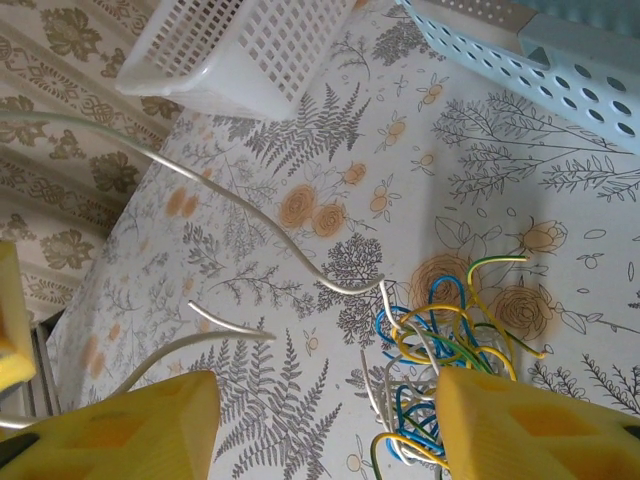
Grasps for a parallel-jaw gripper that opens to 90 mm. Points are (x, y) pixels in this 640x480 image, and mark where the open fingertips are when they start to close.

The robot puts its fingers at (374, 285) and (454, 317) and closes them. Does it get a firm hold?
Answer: No

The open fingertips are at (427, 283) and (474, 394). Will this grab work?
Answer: Yes

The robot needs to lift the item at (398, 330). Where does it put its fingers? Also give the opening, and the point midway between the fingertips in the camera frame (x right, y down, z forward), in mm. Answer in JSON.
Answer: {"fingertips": [[370, 319], [454, 278]], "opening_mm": 53, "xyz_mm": [48, 33, 213]}

